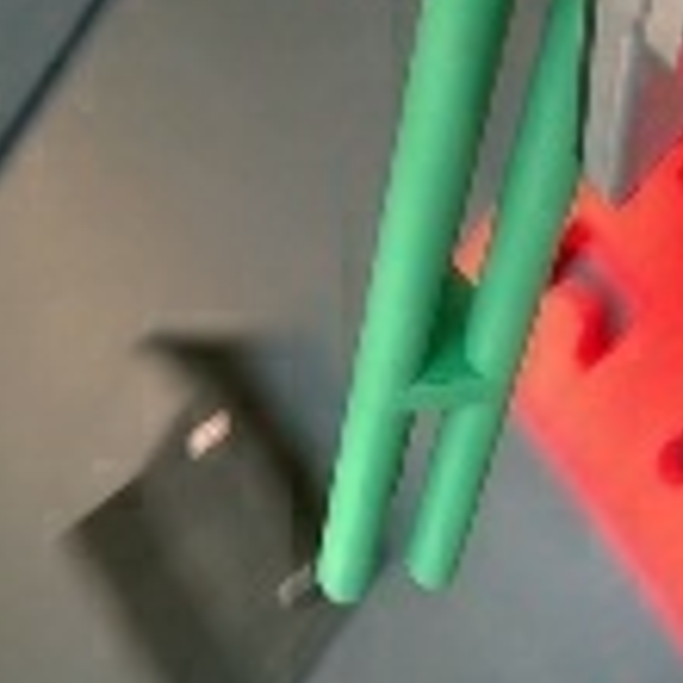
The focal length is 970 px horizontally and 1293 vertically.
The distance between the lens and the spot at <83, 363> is 560 mm.
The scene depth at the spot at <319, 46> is 505 mm.
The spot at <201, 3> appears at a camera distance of 535 mm.
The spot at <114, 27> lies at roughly 558 mm from the camera.
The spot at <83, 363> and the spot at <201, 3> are 163 mm apart.
